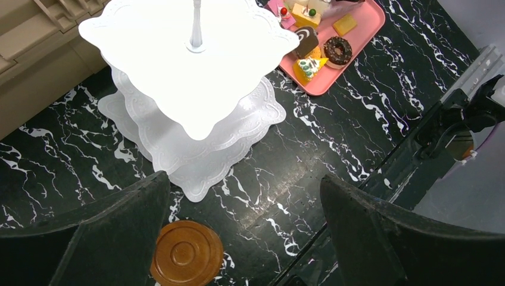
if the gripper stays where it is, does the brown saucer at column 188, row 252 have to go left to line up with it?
No.

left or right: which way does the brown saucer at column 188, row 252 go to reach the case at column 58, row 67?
Left.

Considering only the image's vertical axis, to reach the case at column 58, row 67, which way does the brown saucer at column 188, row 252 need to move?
Up.

